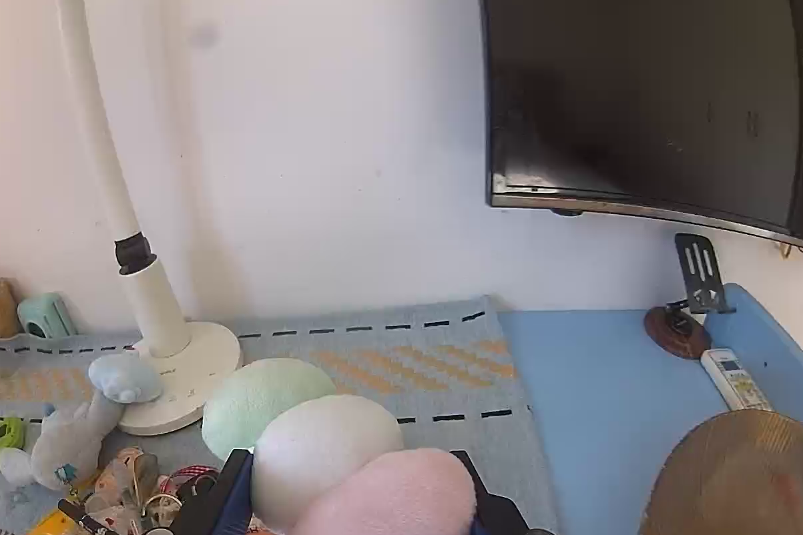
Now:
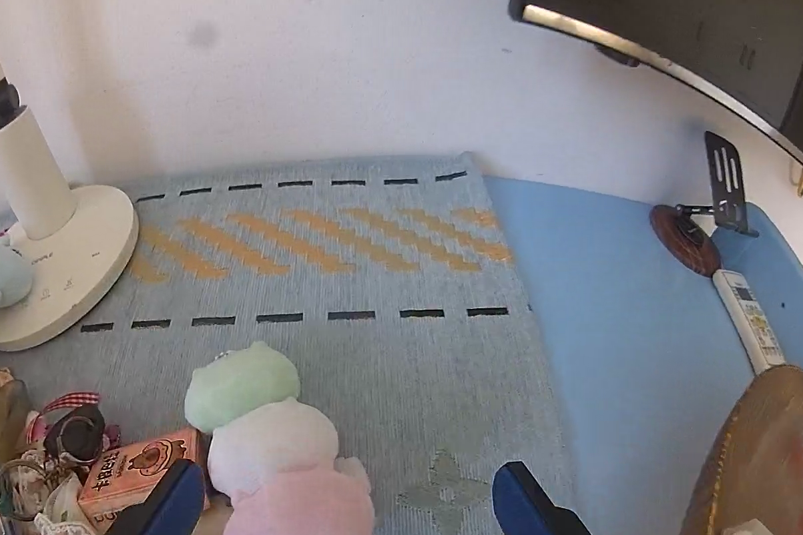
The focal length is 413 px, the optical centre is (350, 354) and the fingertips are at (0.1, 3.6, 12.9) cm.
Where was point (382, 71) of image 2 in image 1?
[415, 241]
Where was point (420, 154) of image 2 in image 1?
[451, 300]
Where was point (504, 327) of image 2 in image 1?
[508, 424]
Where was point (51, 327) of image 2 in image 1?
[177, 421]
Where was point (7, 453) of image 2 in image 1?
[143, 499]
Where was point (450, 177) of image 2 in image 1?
[473, 317]
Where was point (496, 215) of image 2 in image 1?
[507, 343]
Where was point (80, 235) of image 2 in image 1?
[199, 358]
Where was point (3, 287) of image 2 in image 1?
[142, 387]
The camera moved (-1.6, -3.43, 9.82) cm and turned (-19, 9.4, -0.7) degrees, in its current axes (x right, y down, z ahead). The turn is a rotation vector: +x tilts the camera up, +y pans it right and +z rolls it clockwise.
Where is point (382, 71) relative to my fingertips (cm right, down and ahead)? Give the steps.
Same point in image 1: (415, 241)
Lens distortion: too large to triangulate
Estimated depth ≈ 23.7 cm
Right of the camera ≈ 2.2 cm
Down from the camera ≈ -19.7 cm
From the fingertips = (right, down, depth) - fingertips = (2.2, -19.7, 23.7) - (0.1, 3.6, 12.9) = (2.1, -23.3, 10.8) cm
Is that point where the fingertips would close? no
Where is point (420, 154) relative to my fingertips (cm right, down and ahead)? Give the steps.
Same point in image 1: (451, 300)
Lens distortion: too large to triangulate
Estimated depth ≈ 29.8 cm
Right of the camera ≈ 5.6 cm
Down from the camera ≈ -16.0 cm
From the fingertips = (right, down, depth) - fingertips = (5.6, -16.0, 29.8) - (0.1, 3.6, 12.9) = (5.5, -19.6, 16.9) cm
Is that point where the fingertips would close? no
